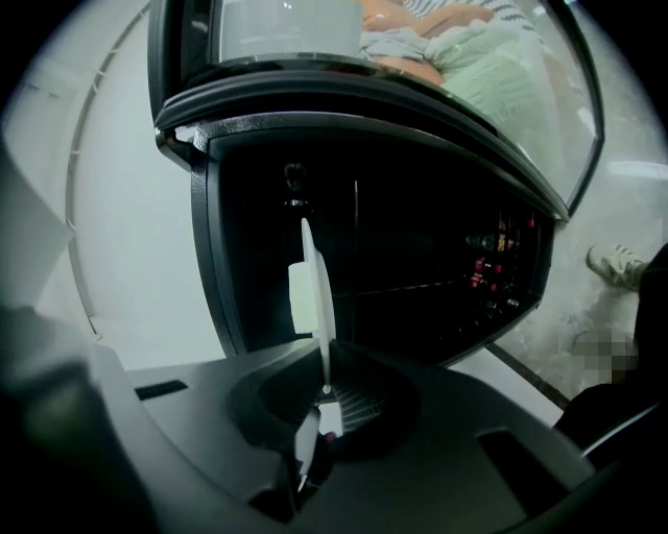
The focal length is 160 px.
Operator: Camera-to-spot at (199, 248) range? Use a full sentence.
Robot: By my estimate, the spot at (199, 248) is 12.9 cm from the camera.
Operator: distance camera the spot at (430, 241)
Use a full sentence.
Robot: The distance between the lens and the spot at (430, 241) is 49.1 cm.
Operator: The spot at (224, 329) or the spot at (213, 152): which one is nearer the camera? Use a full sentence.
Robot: Of the spot at (224, 329) and the spot at (213, 152), nearest the camera position is the spot at (213, 152).
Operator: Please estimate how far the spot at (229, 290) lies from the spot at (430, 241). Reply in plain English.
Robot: Straight-line distance, the spot at (229, 290) to the spot at (430, 241): 57.1 cm.
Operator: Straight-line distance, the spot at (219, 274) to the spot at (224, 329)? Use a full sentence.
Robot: Between the spot at (219, 274) and the spot at (224, 329), the distance is 6.6 cm.
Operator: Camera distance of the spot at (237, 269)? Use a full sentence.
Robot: The z-distance from the camera to the spot at (237, 269) is 15.8 cm.
